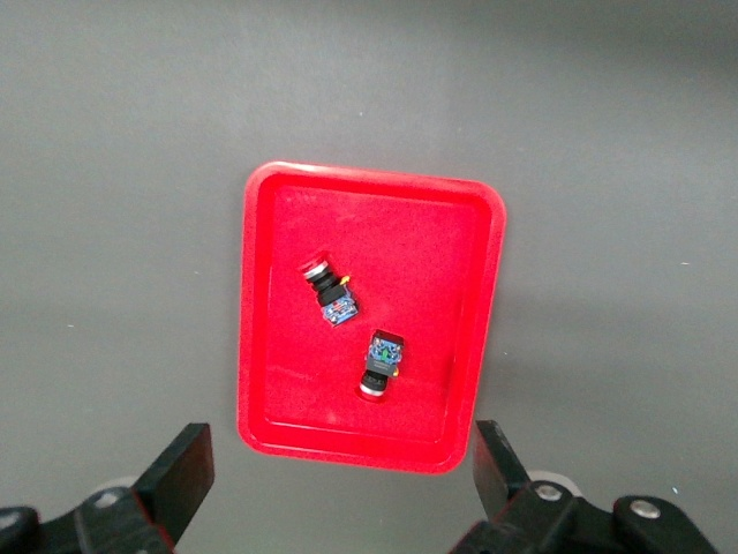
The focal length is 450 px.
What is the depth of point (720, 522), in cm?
54.4
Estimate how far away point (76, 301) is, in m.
0.519
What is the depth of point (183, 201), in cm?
48.8
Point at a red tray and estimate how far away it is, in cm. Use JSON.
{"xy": [416, 239], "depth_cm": 48.5}
